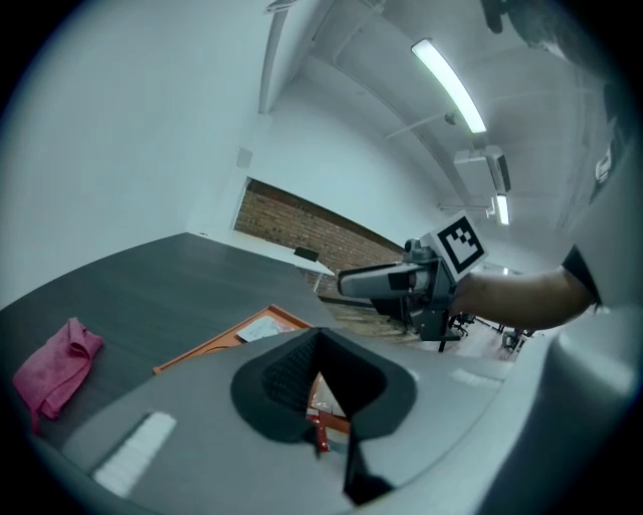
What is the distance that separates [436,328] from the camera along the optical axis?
0.513 feet

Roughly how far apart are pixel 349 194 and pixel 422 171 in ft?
5.526

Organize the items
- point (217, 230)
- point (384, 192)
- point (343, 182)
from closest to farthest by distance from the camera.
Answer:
point (217, 230) < point (343, 182) < point (384, 192)

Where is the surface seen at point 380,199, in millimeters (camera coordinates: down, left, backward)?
(-785, -904, -2063)

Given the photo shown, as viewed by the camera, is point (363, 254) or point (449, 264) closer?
point (449, 264)

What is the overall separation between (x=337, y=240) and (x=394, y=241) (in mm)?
1024

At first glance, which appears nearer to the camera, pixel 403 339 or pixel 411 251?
pixel 411 251

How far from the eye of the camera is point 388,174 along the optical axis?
6.609 ft

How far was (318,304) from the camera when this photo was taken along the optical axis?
1.874 ft

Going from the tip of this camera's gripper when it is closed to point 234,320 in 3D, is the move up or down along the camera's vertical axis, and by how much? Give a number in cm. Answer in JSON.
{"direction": "down", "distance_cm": 10.0}

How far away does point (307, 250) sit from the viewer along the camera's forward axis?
1.492 m

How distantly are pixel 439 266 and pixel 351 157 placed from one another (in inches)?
81.54

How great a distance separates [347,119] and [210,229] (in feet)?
6.800

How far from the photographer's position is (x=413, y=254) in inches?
7.35

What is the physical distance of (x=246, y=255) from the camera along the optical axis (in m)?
0.831

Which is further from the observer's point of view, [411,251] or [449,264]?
[411,251]

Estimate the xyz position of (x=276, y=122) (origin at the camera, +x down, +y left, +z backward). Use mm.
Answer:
(-1460, 456, -1358)

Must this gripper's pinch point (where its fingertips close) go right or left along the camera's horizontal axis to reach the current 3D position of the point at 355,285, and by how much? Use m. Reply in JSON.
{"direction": "right", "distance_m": 0.035}

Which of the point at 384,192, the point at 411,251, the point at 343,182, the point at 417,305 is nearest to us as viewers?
the point at 417,305

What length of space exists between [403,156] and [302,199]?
182.3 cm

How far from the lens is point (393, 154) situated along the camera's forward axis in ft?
6.445

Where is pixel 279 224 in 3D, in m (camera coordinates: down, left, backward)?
(-0.345, 0.456, -1.780)

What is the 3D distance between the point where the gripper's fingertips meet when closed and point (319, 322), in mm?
372

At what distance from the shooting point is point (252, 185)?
5.137 ft

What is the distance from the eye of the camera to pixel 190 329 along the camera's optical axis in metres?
0.223

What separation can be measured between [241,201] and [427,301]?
1.819 m

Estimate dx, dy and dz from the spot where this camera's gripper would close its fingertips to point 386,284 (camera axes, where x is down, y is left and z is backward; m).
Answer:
(-0.019, -0.068, -0.051)
